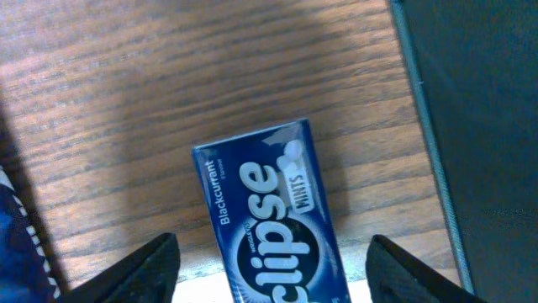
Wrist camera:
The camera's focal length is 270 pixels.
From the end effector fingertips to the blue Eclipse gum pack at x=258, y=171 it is 3 centimeters.
